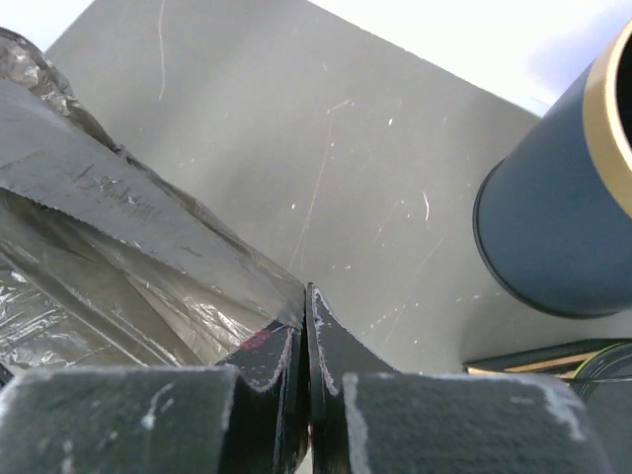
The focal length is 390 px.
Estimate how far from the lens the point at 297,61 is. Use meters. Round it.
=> 0.60
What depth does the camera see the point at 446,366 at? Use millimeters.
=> 468
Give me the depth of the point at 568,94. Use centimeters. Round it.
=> 32
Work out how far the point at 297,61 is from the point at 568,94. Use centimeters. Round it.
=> 40
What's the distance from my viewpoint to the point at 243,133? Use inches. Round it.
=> 23
